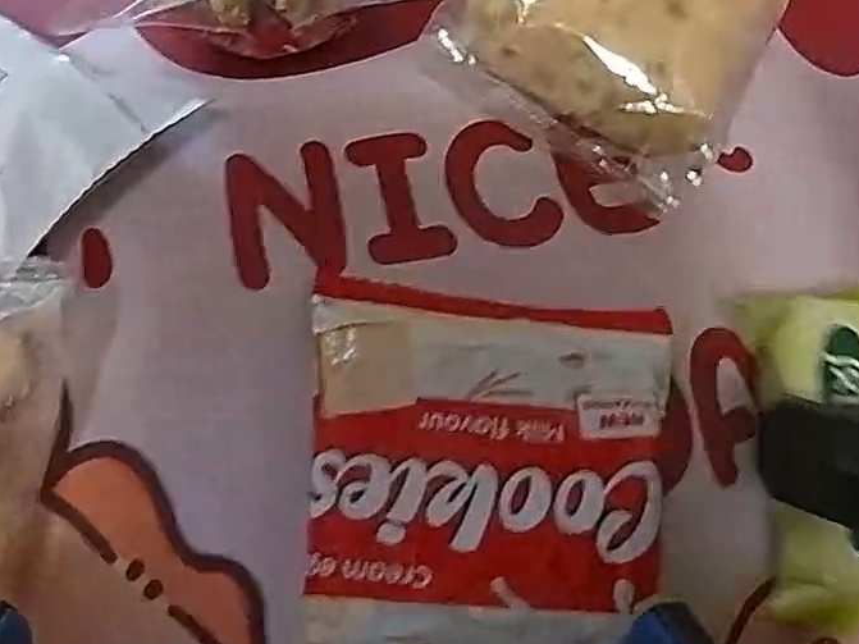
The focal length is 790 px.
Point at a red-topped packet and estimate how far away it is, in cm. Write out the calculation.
Location: (485, 444)
Edge pixels: (310, 494), (659, 528)
Size in the image = √((659 − 310)² + (528 − 494)²) = 351 px
Actual size ≈ 5.8 cm
Distance = focal length × actual size ÷ size in the image = 790 × 5.8 ÷ 351 = 13.1 cm
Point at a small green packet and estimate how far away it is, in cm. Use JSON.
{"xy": [826, 346], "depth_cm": 12.6}
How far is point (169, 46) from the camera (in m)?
0.169
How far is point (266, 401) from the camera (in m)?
0.142
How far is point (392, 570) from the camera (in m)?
0.119
